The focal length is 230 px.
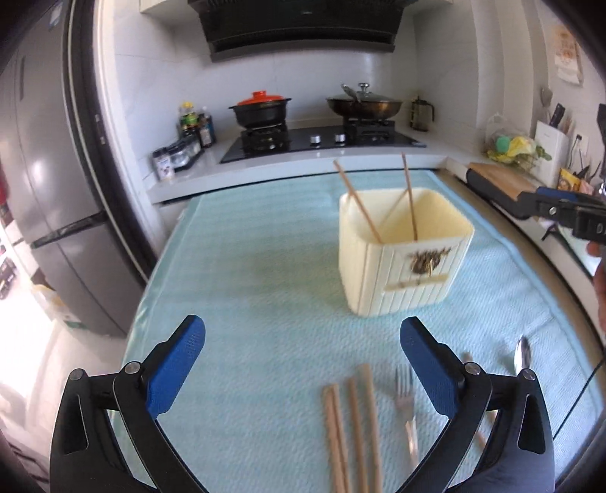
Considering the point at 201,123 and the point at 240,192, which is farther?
the point at 201,123

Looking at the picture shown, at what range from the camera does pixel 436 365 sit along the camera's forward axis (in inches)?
2.78

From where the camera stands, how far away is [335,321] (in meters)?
0.31

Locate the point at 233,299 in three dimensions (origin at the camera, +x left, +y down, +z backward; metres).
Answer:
(0.106, 0.075, -0.349)

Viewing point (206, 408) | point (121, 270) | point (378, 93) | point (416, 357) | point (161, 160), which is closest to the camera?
point (416, 357)

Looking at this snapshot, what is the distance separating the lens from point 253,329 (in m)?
0.31

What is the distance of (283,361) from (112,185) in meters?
0.70

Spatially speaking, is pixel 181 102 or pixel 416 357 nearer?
pixel 416 357

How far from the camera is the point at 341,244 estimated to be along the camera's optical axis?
335 millimetres

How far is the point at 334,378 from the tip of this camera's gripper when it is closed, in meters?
0.17

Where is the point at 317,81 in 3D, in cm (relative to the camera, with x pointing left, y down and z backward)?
(-8.2, -84.6, -94.6)

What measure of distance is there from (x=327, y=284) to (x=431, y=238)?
179mm

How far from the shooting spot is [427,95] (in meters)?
0.90

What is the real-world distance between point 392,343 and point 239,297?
233mm

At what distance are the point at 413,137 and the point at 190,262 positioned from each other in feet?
3.18

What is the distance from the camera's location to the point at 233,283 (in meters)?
0.38

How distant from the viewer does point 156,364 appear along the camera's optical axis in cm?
6.7

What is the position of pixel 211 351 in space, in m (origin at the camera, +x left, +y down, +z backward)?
(0.122, 0.135, -0.280)

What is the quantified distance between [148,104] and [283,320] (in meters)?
0.87

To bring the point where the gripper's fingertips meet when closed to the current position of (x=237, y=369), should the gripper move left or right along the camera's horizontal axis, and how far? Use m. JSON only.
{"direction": "left", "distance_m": 0.080}

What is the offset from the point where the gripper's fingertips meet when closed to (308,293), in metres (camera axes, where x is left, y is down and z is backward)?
(-0.012, 0.028, -0.218)

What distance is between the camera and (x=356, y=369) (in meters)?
0.25

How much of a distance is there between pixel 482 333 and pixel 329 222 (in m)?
0.36

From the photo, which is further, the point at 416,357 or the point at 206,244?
the point at 206,244

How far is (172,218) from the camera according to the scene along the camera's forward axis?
2.334ft

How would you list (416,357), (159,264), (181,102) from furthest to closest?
(181,102), (159,264), (416,357)

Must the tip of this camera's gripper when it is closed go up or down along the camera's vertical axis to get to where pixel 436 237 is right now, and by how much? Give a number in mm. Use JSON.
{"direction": "up", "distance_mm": 56}
